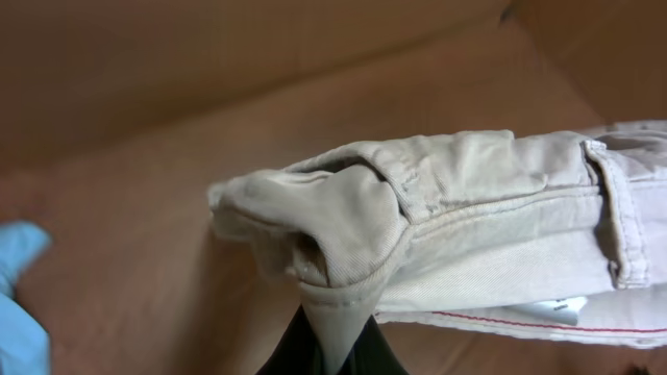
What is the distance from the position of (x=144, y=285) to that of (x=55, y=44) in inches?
12.17

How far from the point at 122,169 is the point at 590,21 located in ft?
3.755

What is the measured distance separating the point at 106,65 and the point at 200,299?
322 mm

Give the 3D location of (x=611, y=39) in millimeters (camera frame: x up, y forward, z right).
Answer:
(389, 868, 715)

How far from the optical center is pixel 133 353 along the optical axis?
0.431 metres

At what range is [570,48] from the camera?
944 mm

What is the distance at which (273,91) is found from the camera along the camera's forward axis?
24.68 inches

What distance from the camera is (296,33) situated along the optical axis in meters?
0.526

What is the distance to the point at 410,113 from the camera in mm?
723

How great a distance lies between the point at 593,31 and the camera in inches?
34.96

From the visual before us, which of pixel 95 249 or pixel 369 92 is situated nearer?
pixel 95 249

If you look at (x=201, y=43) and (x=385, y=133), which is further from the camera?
(x=385, y=133)

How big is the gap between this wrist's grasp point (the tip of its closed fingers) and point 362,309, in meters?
0.027

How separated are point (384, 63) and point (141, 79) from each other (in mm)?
497

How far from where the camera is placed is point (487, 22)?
889 mm

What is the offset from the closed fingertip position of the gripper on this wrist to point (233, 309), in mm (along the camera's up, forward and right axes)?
(-139, 386, -144)

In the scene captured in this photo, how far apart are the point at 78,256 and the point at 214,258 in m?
0.178

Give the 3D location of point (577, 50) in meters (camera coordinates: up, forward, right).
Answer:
(0.386, 0.934, 0.677)

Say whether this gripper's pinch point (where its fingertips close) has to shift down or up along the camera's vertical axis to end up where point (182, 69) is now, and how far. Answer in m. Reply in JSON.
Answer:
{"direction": "up", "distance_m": 0.198}

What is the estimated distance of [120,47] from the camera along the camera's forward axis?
0.382 m

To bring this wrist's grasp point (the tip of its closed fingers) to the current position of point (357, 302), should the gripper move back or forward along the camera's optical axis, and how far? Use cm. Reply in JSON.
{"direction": "back", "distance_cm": 2.5}

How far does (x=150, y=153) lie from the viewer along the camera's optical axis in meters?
0.546

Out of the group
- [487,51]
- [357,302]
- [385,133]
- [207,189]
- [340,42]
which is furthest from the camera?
[487,51]

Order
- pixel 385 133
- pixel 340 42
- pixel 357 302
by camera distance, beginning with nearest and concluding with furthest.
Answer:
pixel 357 302
pixel 340 42
pixel 385 133

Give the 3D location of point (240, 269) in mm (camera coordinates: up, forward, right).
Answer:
(-121, 507, -143)

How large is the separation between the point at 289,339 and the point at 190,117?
56.9 cm

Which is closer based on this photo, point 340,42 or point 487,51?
point 340,42
